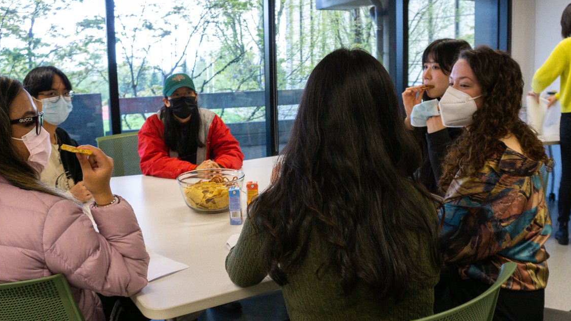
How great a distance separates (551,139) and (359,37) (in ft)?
6.17

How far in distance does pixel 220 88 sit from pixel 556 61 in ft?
8.17

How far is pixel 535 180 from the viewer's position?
1.51 meters

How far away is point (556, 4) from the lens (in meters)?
4.82

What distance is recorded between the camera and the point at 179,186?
2161 millimetres

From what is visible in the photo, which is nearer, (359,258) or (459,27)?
(359,258)

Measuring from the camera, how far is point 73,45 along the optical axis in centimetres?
396

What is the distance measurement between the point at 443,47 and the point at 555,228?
7.97 ft

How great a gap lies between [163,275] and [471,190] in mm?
869

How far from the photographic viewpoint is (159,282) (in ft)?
4.65

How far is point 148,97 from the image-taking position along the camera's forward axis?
4.26 meters

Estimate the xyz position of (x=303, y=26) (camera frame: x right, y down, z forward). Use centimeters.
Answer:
(16, -114, 468)

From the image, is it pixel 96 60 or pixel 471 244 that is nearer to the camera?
pixel 471 244

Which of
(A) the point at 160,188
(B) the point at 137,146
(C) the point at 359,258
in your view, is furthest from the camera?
(B) the point at 137,146

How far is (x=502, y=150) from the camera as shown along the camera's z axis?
1542mm

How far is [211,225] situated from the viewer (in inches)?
74.7

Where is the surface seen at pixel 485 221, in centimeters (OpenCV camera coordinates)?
(54, 16, 146)

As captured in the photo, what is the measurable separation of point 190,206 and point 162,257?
50cm

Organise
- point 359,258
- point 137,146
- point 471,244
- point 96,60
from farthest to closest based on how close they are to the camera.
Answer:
point 96,60 > point 137,146 > point 471,244 > point 359,258

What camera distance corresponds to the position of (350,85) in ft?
3.76

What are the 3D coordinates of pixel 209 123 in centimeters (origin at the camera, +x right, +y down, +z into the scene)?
(-41, -20, 292)

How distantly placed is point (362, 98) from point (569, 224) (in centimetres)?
363

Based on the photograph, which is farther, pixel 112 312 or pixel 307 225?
pixel 112 312
